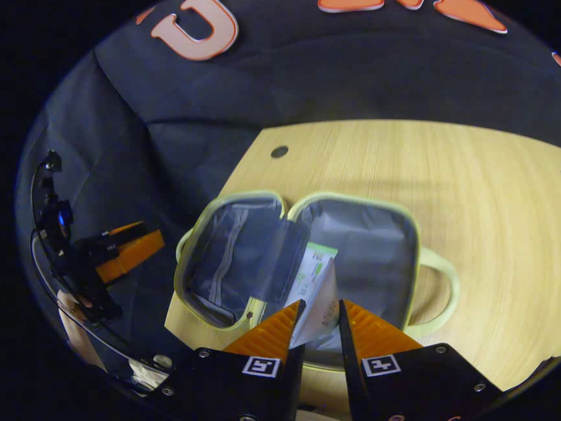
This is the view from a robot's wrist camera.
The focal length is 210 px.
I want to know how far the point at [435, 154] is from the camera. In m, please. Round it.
~0.38 m
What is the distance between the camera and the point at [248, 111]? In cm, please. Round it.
~59 cm
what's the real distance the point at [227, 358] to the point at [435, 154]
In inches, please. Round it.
~22 in
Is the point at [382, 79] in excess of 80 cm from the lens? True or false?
false
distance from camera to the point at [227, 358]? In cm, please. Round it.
~7 cm
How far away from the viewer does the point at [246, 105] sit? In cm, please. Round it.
~57 cm
